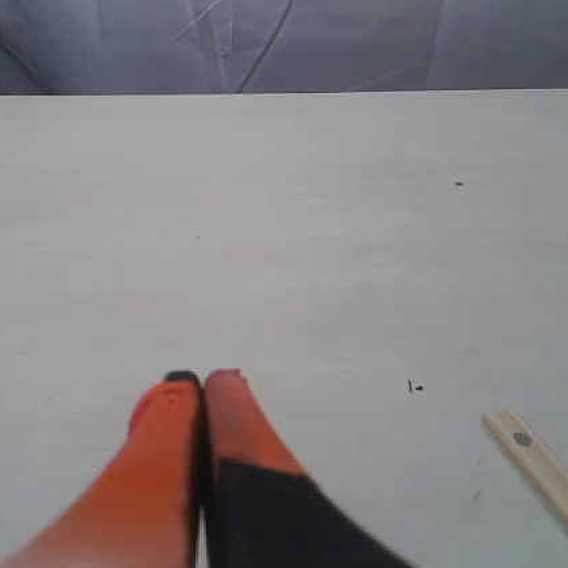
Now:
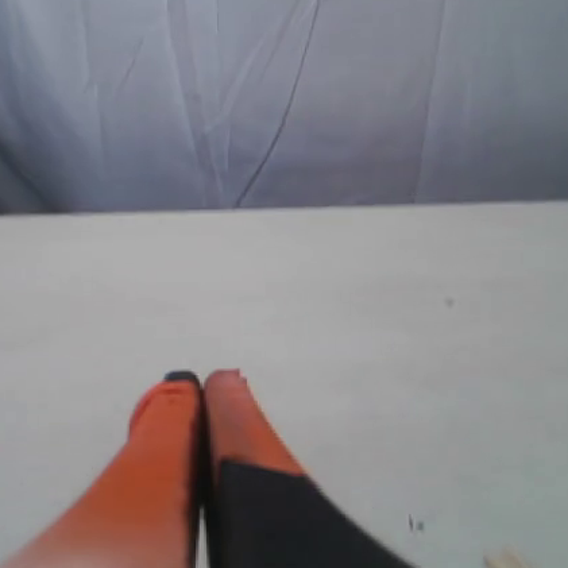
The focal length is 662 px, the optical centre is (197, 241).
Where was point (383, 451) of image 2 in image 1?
[386, 323]
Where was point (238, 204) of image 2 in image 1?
[241, 88]
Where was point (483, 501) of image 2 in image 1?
[483, 369]
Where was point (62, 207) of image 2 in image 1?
[58, 92]
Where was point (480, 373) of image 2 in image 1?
[485, 252]
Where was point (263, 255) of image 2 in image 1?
[268, 138]
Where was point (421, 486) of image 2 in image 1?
[422, 355]
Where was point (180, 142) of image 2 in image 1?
[181, 22]
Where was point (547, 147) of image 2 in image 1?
[563, 33]
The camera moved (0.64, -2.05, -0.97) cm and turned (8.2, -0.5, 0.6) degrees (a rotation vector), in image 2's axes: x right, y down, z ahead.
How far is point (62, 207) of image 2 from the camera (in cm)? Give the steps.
Same point in image 1: (58, 92)
Lens distortion: small
Corrected for the turn = (58, 92) rotated by (-8.2, 0.5, -0.6) degrees = (66, 191)
Parallax in y = 191 − 207 = -16 px
Pixels from centre = 191 − 241 = -50 px
Depth = (focal length × move down − pixels from centre × move ahead) / parallax = (662 × (-2.05) − (-50) × (-0.97)) / (-16) = (-1357.1 − 48.5) / (-16) = -1405.6 / (-16) = 87.8 cm
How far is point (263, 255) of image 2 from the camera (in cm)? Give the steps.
Same point in image 1: (268, 138)
Lens distortion: small
Corrected for the turn = (268, 138) rotated by (-8.2, 0.5, -0.6) degrees = (272, 233)
Parallax in y = 233 − 255 = -22 px
Pixels from centre = 233 − 241 = -8 px
Depth = (focal length × move down − pixels from centre × move ahead) / parallax = (662 × (-2.05) − (-8) × (-0.97)) / (-22) = (-1357.1 − 7.76) / (-22) = -1364.86 / (-22) = 62.0 cm
